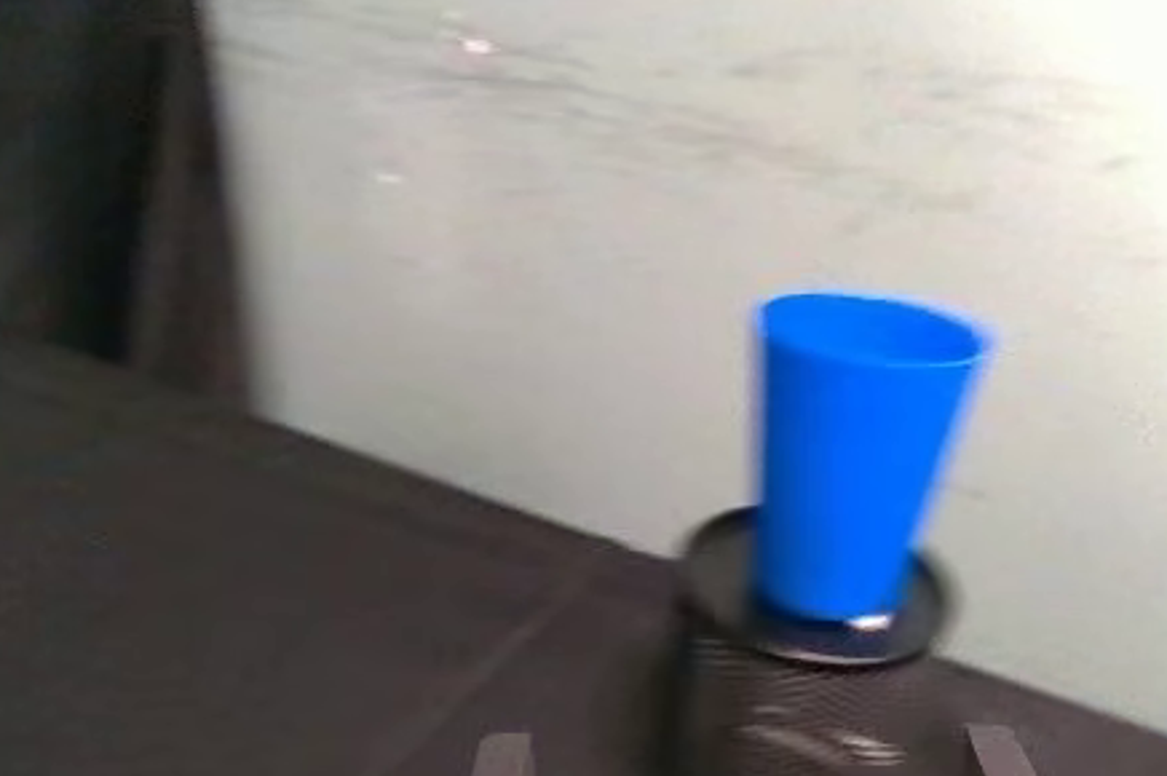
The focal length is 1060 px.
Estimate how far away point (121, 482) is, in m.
0.513
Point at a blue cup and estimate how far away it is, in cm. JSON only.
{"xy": [865, 375], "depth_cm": 26.2}
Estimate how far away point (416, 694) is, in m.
0.394
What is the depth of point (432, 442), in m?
0.929
